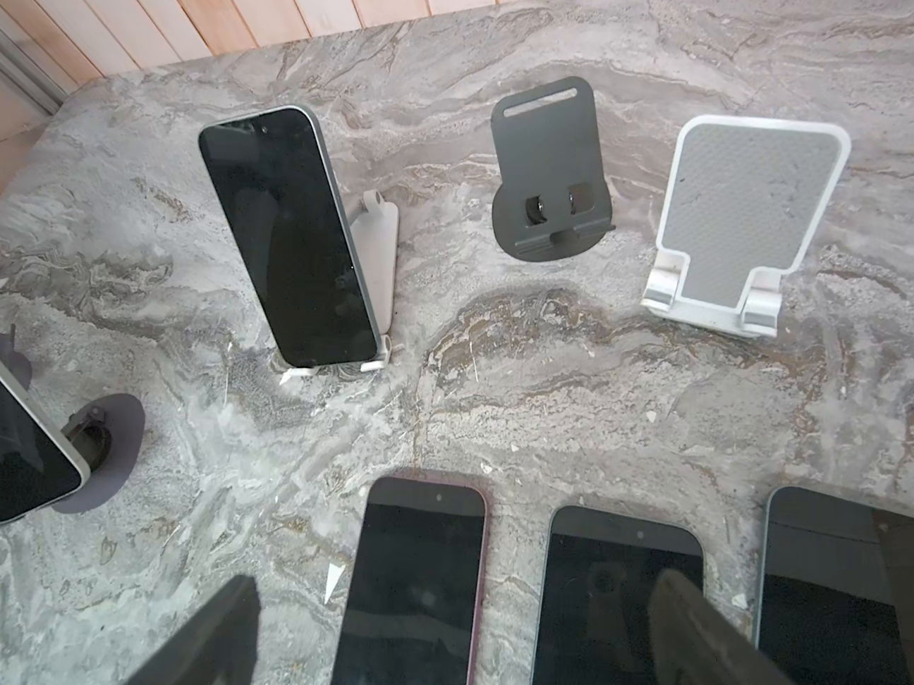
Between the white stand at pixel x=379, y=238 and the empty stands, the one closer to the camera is the empty stands.
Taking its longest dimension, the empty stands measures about 0.10m.
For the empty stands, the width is 0.06m.
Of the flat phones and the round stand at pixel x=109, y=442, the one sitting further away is the round stand.
